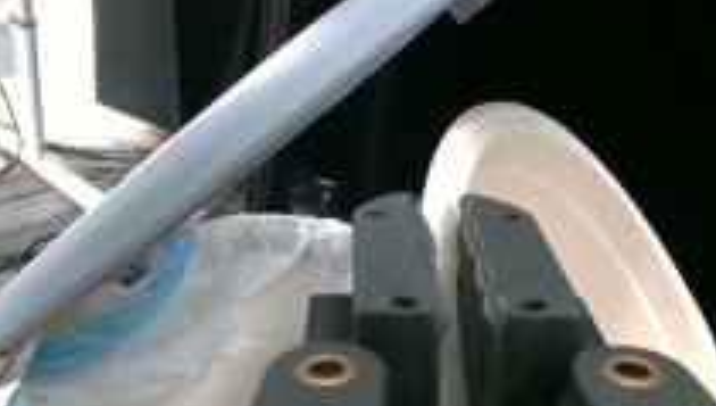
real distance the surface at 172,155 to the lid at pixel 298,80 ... 3 cm
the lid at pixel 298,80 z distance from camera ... 13 cm
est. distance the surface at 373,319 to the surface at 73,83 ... 278 cm
